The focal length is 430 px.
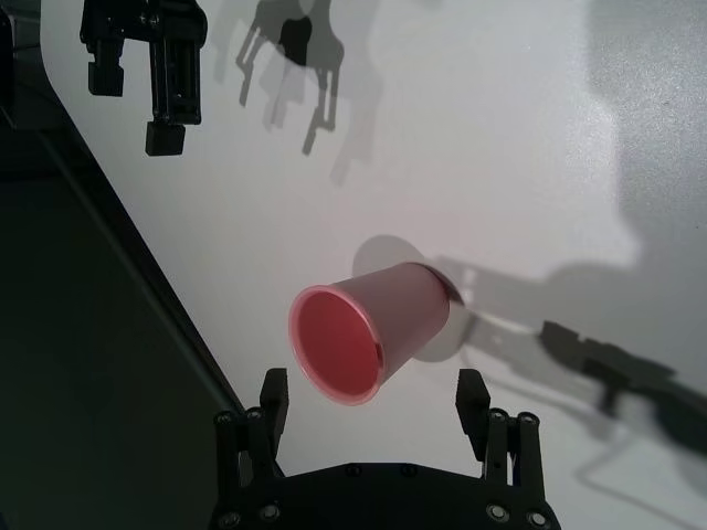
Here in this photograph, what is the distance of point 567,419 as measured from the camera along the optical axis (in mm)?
242

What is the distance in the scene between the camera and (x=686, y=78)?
0.17 meters

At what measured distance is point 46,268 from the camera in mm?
1042

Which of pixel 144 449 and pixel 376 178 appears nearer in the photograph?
pixel 376 178

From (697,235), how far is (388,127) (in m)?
0.17

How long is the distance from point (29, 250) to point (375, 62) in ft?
3.71

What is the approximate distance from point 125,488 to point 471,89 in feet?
2.91

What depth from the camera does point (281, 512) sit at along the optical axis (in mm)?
101

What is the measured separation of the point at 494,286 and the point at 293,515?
18.6cm

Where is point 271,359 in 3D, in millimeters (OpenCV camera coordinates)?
(-77, 93, 425)

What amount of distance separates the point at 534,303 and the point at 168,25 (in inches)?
9.14

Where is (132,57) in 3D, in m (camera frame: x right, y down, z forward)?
(-0.236, -0.224, 0.464)

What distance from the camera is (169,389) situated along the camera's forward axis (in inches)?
37.72

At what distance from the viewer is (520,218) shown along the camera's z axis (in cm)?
23.2

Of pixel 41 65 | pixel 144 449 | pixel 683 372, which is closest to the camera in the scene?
pixel 683 372

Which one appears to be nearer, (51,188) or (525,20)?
(525,20)

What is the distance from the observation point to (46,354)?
2.949 feet

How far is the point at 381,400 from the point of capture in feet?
1.10

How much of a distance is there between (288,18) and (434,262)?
0.20 m

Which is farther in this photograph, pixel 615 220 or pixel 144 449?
pixel 144 449

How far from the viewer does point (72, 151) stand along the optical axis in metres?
1.10

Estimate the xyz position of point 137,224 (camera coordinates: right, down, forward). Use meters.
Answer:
(-0.272, -0.051, 0.552)

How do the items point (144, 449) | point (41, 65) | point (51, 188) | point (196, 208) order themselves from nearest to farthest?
point (196, 208)
point (144, 449)
point (41, 65)
point (51, 188)
